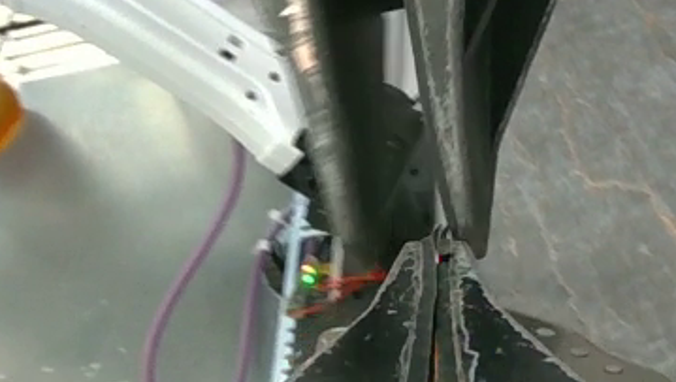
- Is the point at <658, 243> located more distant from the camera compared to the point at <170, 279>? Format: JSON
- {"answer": false}
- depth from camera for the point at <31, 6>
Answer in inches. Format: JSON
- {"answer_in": 18}
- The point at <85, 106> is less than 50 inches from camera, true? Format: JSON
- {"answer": true}
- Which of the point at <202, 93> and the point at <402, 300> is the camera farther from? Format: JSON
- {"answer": "point at <202, 93>"}
